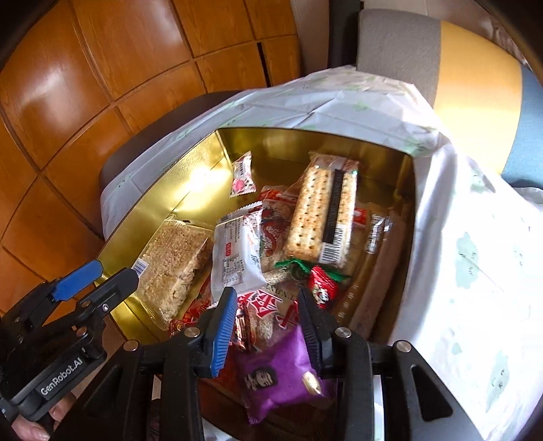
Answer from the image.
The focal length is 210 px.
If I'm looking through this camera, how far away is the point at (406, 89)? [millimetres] Around 443 millimetres.
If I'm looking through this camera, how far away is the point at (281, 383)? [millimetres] Around 98 millimetres.
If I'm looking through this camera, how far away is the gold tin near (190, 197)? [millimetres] Around 281 millimetres.
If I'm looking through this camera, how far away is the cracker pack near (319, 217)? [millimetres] Around 164 millimetres.
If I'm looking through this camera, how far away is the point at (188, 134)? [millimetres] Around 430 millimetres.
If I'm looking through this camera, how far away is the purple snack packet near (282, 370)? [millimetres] Around 102 millimetres.
